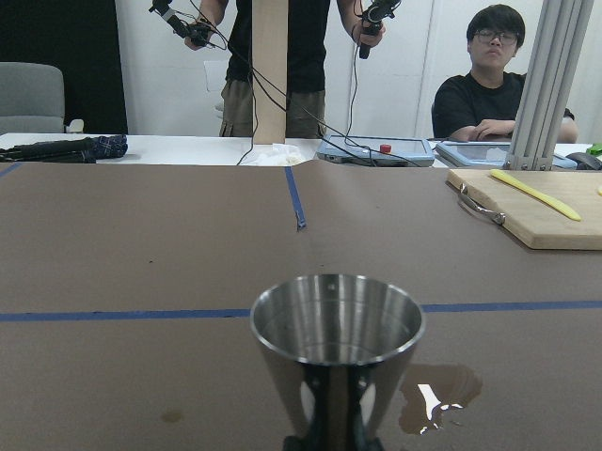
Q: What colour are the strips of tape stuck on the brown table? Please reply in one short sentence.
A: The strips of tape are blue.
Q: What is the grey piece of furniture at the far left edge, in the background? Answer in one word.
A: Chair
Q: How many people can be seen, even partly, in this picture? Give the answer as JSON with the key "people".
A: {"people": 2}
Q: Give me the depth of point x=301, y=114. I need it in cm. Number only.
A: 159
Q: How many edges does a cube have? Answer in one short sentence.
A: A cube has twelve edges.
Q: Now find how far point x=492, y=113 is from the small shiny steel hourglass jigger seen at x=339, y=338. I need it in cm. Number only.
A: 167
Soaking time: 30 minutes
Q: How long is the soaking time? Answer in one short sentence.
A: The soaking time is 30 minutes.
